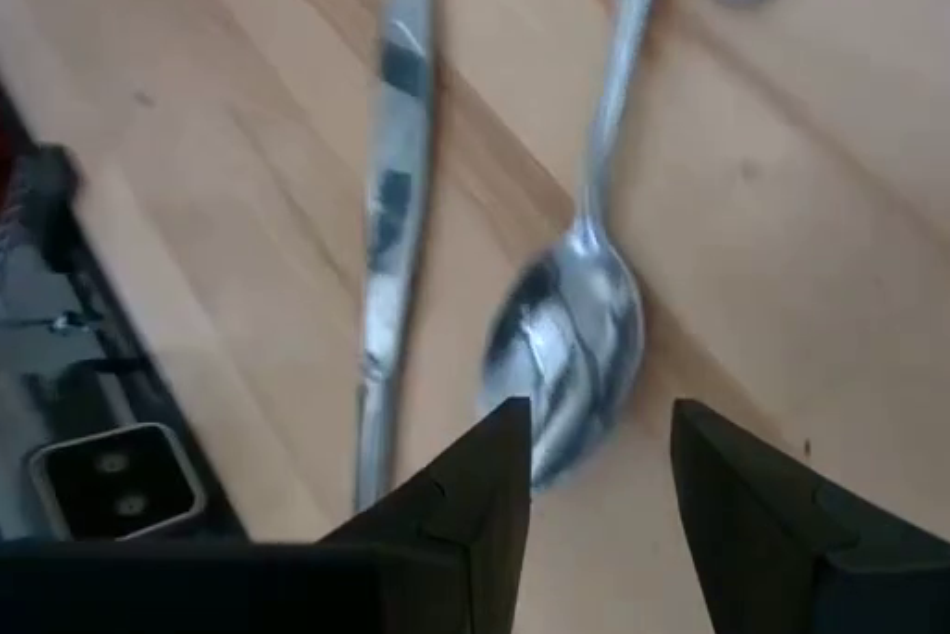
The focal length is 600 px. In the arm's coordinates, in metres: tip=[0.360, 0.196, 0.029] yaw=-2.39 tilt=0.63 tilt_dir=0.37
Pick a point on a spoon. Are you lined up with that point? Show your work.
Spoon: pixel (563, 356)
Where the gripper would land if lowered vertically: (672, 381)
Gap right in the image: about -0.018 m
Gap up in the image: about 0.007 m
Image right, in the arm's axes = (cos(yaw), sin(yaw)) = (cos(-2.39), sin(-2.39)) = (-0.731, -0.683)
Image up, in the arm's axes = (-sin(yaw), cos(yaw)) = (0.683, -0.731)
Move = gap right * image right + gap up * image up = -0.018 * (-0.731, -0.683) + 0.007 * (0.683, -0.731) = (0.018, 0.007) m
Target = tip + move = (0.360, 0.196) + (0.018, 0.007) = (0.378, 0.203) m
Distance to move = sqrt(0.018^2 + 0.007^2) = 0.019 m
Lined up (within 0.02 m)? 0.019 < 0.02, so yes
